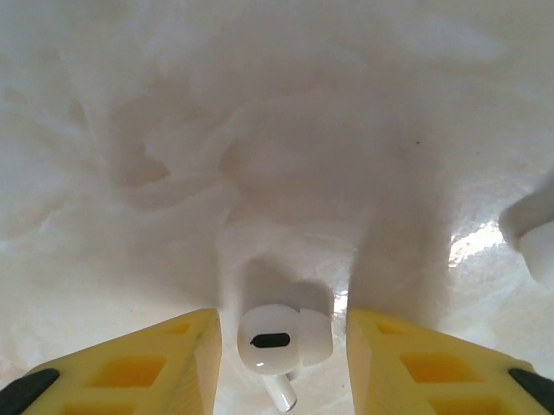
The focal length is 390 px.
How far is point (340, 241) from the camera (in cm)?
8.7
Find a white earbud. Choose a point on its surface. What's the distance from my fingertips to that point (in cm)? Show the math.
Where the fingertips would meet: at (284, 328), depth ≈ 9.3 cm
White earbud: at (282, 339), depth ≈ 8.5 cm
Ahead = object depth − fingertip depth = 8.5 − 9.3 = -0.8 cm
Right of the fingertips ≈ 0.0 cm
Down from the fingertips ≈ -0.1 cm
Straight-line distance = √(ahead² + right² + down²) = √((-0.8)² + 0.0² + (-0.1)²) = 0.8 cm
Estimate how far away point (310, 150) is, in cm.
8.0
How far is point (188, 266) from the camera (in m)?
0.096
